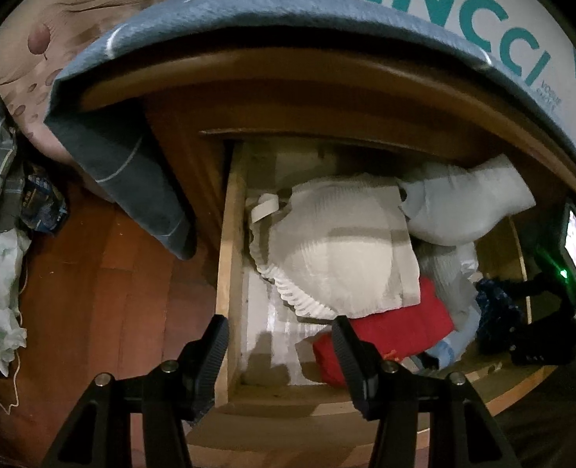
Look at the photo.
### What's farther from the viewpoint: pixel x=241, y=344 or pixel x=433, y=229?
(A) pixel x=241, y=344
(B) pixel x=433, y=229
A

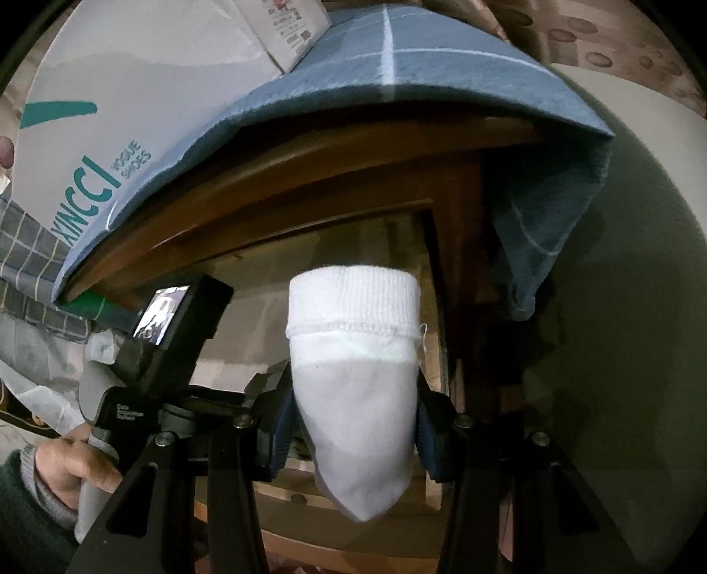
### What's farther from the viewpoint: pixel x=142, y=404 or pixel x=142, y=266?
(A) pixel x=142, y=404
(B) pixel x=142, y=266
B

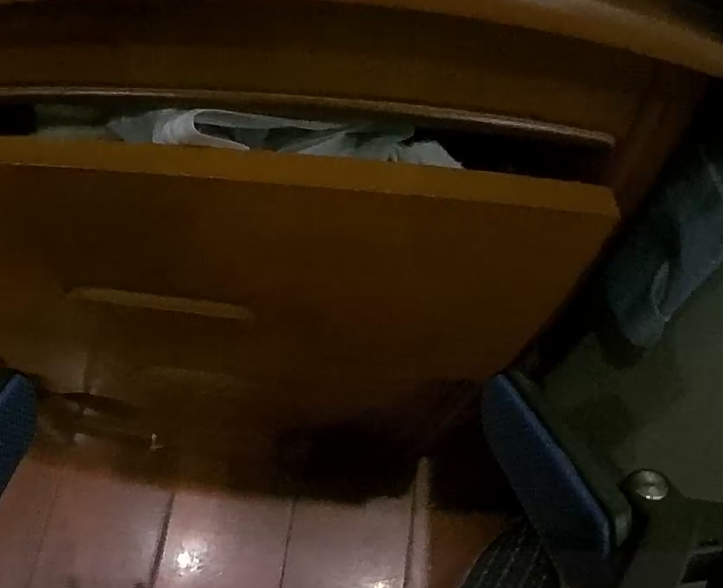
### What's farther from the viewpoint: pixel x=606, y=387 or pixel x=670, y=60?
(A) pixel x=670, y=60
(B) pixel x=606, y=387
B

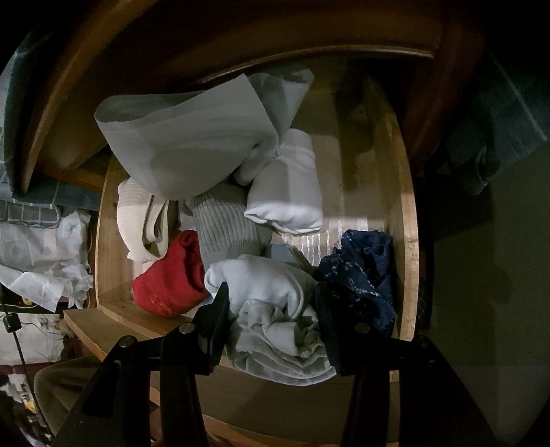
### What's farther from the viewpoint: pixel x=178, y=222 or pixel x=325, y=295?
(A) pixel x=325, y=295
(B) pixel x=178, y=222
B

